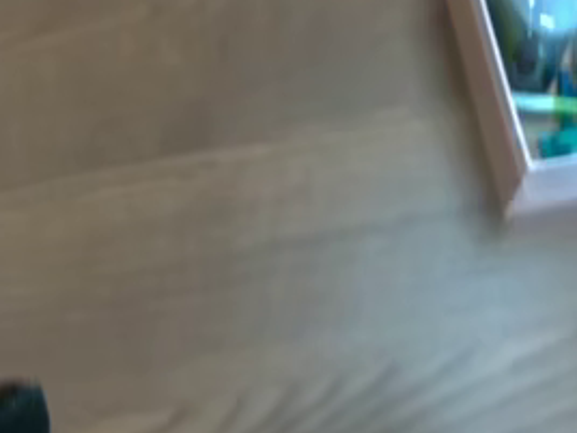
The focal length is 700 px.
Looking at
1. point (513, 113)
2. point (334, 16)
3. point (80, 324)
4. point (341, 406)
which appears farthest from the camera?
point (334, 16)

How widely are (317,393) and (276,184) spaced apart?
13.6 centimetres

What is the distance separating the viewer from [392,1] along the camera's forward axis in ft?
1.613

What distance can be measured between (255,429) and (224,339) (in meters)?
0.057

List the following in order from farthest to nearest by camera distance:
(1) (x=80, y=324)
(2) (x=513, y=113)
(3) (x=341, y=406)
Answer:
(1) (x=80, y=324), (3) (x=341, y=406), (2) (x=513, y=113)

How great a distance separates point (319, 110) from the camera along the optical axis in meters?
0.479

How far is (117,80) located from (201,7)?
0.262ft

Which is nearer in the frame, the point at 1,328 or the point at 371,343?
the point at 371,343

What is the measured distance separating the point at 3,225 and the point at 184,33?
0.178 metres

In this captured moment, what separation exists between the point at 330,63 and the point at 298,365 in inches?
8.08

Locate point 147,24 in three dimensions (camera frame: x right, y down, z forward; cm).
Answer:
(-10.0, -13.9, 51.5)

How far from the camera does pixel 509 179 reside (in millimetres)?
400

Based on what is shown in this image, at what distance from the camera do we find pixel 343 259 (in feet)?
1.477

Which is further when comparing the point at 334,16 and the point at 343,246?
the point at 334,16

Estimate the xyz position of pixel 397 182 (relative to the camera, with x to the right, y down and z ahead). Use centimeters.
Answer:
(7.3, -2.3, 45.8)

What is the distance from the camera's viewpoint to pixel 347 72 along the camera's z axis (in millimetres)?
483

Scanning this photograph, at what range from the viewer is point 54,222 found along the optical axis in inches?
19.11

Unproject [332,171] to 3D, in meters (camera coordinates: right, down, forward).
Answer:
(0.031, -0.031, 0.467)

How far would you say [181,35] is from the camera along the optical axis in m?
0.509

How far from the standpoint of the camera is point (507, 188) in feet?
1.356

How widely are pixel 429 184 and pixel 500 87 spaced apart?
0.345ft

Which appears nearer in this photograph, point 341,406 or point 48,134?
point 341,406

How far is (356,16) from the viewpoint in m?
0.493
